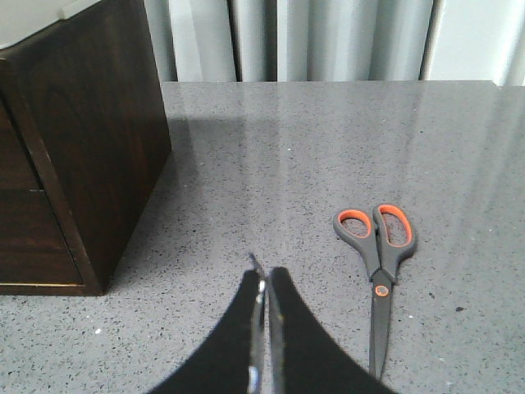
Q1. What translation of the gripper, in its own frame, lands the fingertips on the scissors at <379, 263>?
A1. 10.3 centimeters right / 11.7 centimeters down / 21.1 centimeters forward

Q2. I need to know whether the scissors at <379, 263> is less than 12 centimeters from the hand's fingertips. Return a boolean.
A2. False

